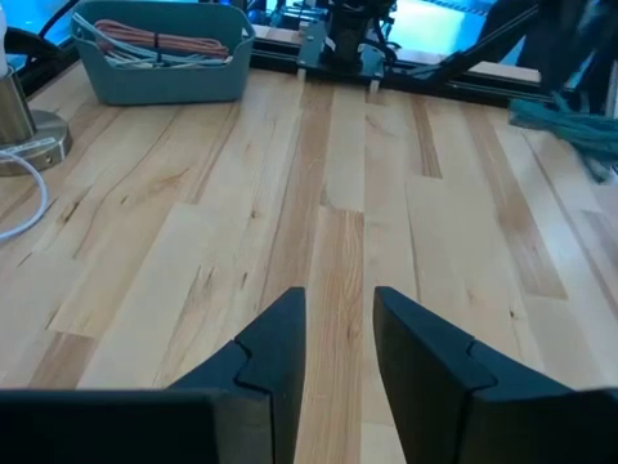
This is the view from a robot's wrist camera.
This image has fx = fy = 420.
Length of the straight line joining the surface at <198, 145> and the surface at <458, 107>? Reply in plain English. Approximately 47.7 cm.
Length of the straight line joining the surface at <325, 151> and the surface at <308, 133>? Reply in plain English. Approximately 4.8 cm.
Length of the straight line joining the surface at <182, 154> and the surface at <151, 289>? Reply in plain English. Approximately 24.2 cm.
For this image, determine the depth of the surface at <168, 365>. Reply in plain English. About 32.7 cm from the camera.
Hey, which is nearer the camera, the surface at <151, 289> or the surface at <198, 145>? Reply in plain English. the surface at <151, 289>
